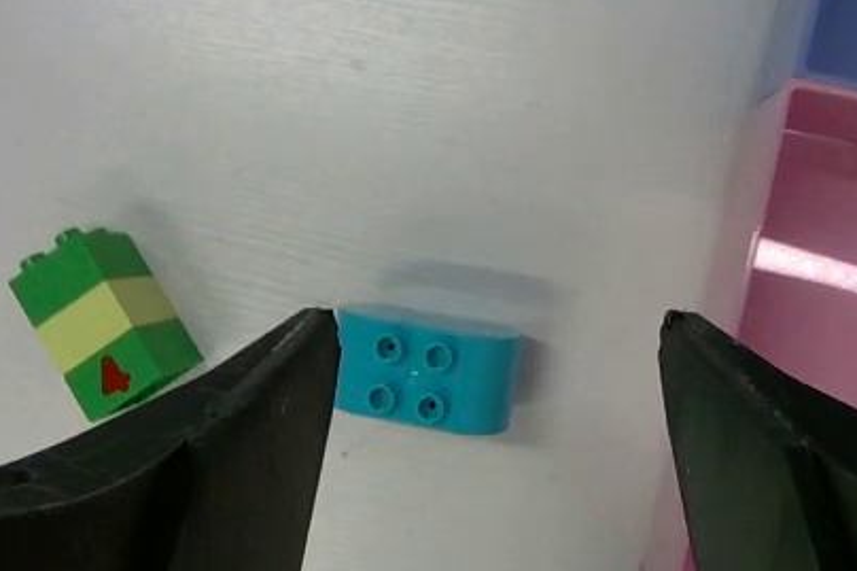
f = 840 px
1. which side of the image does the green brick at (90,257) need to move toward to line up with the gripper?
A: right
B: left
A
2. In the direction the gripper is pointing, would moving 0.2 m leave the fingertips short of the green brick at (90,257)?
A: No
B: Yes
A
